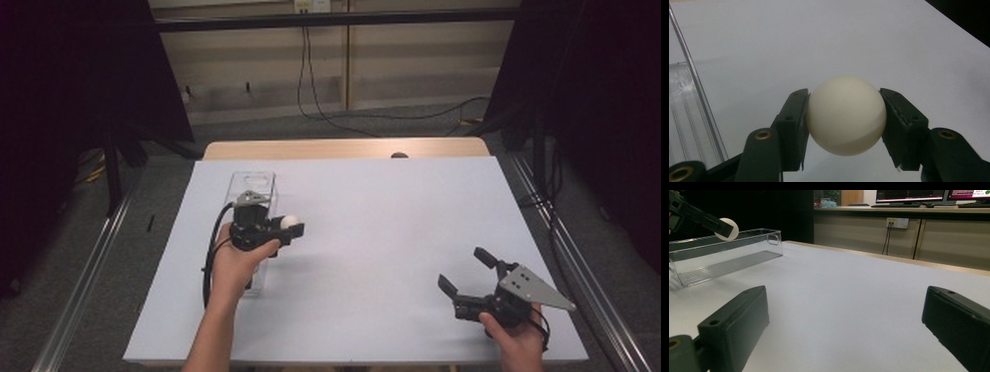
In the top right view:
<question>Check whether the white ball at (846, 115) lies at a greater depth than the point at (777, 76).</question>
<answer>Nope.</answer>
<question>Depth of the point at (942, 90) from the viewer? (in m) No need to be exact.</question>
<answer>About 0.30 m.</answer>
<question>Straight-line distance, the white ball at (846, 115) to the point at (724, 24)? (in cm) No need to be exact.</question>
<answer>About 26 cm.</answer>
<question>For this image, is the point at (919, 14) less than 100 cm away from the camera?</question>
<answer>Yep.</answer>
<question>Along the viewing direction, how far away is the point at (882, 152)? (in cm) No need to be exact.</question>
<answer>About 21 cm.</answer>
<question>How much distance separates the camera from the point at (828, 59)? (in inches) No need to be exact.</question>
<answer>About 11 in.</answer>
